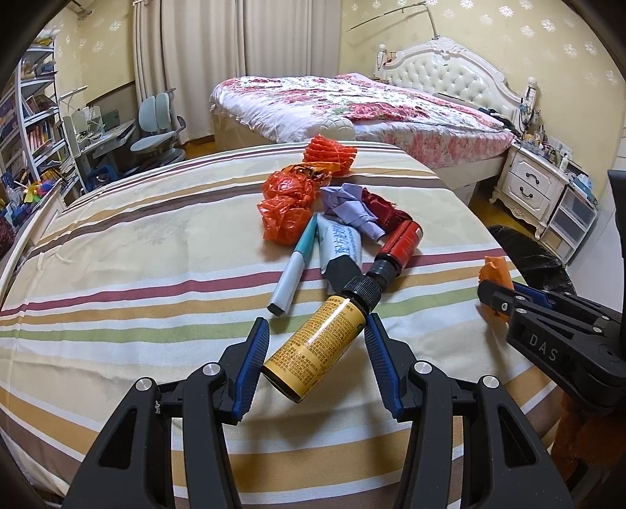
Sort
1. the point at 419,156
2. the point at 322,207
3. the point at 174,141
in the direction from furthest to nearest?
the point at 174,141, the point at 419,156, the point at 322,207

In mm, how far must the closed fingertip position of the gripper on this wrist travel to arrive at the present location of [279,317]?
34

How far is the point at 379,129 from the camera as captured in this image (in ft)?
2.032

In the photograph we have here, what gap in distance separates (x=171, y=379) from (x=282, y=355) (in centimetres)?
8.8

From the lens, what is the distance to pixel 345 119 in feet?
1.667

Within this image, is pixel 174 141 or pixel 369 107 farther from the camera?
pixel 174 141

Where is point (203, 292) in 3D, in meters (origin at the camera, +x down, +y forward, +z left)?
(0.022, 0.168, 0.086)

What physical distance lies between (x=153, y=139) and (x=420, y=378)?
2.395 meters

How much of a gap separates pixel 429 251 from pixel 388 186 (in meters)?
0.119

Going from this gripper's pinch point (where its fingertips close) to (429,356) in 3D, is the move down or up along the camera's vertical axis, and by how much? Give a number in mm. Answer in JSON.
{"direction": "down", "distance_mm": 25}

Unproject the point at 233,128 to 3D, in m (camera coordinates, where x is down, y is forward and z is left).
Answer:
(-0.858, 1.286, 0.527)

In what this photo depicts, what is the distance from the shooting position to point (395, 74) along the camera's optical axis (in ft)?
6.528

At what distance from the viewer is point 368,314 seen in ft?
0.372

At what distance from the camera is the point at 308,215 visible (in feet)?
0.639

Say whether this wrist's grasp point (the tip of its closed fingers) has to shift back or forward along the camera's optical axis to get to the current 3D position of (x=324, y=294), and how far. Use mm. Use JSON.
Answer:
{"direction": "forward", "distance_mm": 38}

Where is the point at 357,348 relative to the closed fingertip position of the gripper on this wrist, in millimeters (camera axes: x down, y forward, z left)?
(18, 10, -26)

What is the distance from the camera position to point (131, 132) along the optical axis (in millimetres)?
1476

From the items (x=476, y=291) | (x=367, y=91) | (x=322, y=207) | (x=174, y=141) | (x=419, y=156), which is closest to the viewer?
(x=476, y=291)

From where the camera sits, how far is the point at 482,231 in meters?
0.232

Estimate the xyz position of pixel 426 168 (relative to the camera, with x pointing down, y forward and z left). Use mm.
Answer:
(-161, 353, -186)

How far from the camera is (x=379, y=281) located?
6.35 inches

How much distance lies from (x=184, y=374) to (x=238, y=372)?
0.077m

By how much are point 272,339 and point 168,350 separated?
7.4cm

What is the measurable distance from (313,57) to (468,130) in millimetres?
2428

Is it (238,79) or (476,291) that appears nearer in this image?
(476,291)

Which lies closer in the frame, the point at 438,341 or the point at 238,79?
the point at 438,341

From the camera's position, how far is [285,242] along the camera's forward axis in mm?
200
